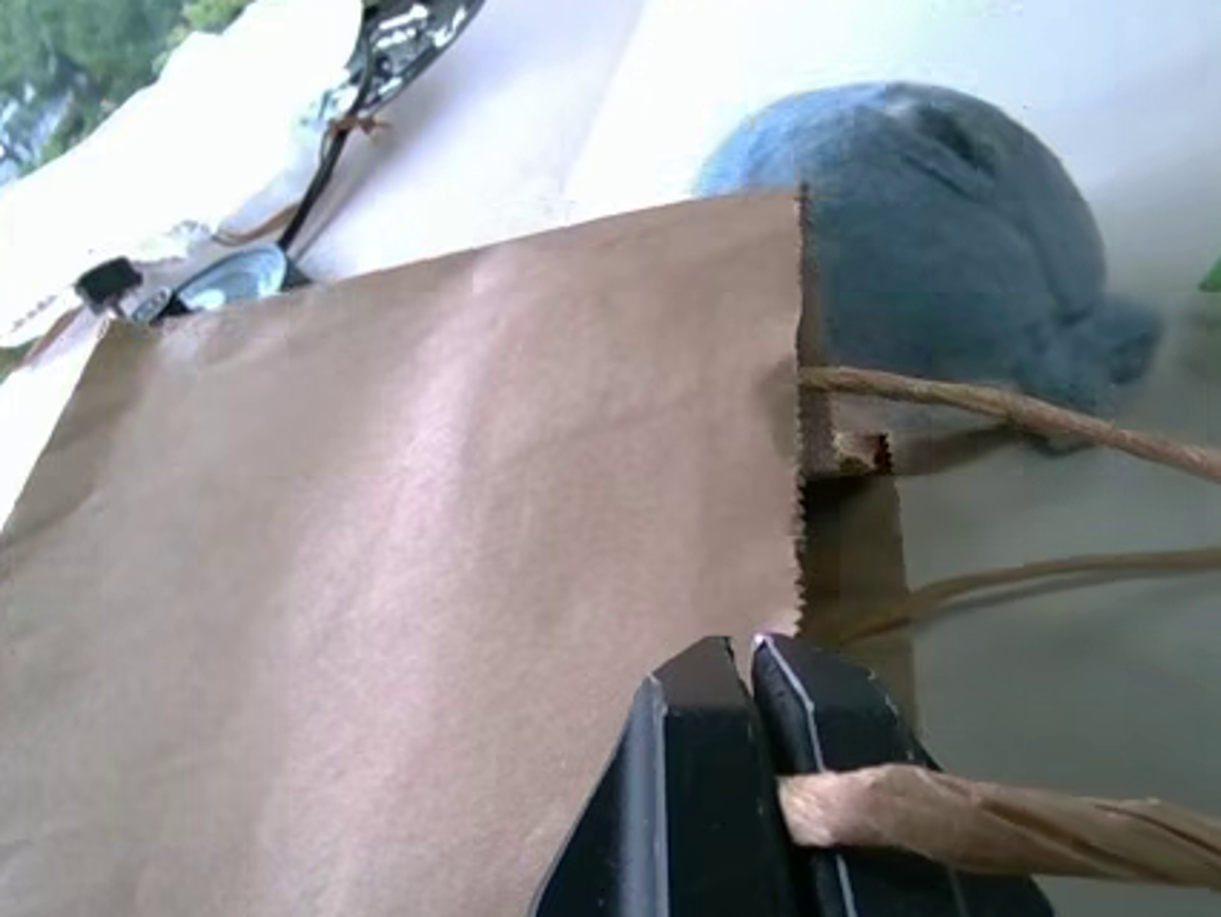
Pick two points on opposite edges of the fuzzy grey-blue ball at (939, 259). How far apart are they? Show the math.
Physical size ≈ 7.6 cm
Endpoints: (813, 89), (1042, 397)
Size in pixels = √((1042 − 813)² + (397 − 89)²) = 384 px
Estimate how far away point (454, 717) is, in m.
0.141
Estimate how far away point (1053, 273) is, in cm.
21.2
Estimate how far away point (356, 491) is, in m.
0.180
